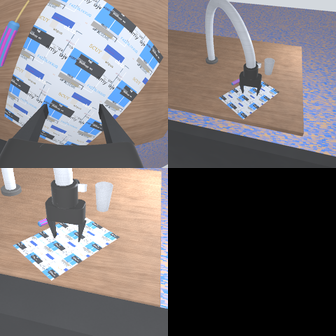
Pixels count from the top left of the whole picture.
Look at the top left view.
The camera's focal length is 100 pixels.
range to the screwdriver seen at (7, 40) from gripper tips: 0.144 m
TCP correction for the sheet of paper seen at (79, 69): Right: 0.010 m and up: 0.053 m
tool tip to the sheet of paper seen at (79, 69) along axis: 0.024 m
